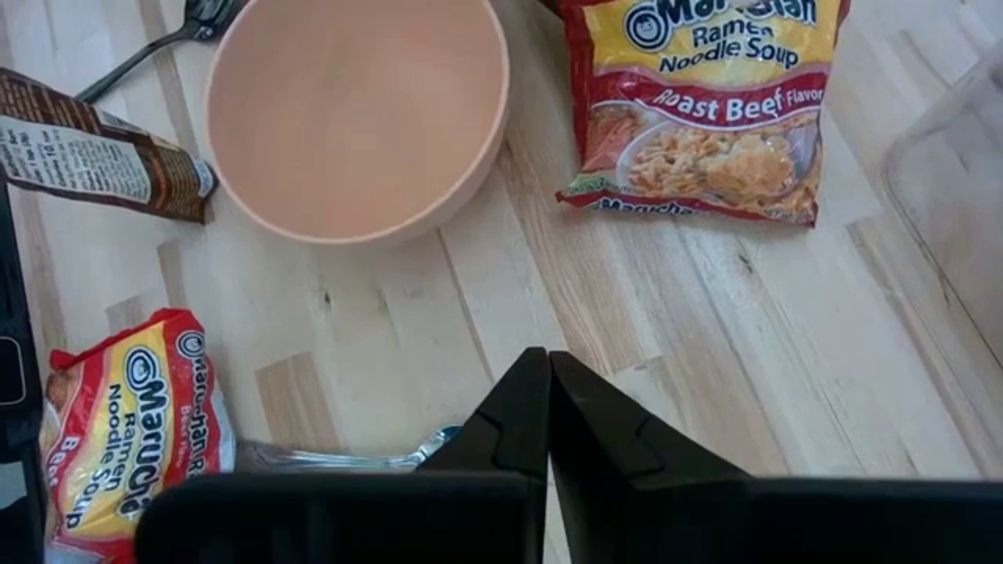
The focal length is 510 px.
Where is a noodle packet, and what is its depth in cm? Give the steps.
Location: (701, 71)
Edges: (574, 108), (820, 112)
Size in pixels = sqrt((820 - 574)**2 + (112 - 108)**2) = 246 px
True size ~ 11.5 cm
Depth = focal length * true size / size in pixels = 510 * 11.5 / 246 = 23.8 cm
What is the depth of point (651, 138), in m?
0.24
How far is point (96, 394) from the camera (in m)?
0.26
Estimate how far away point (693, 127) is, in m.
0.23
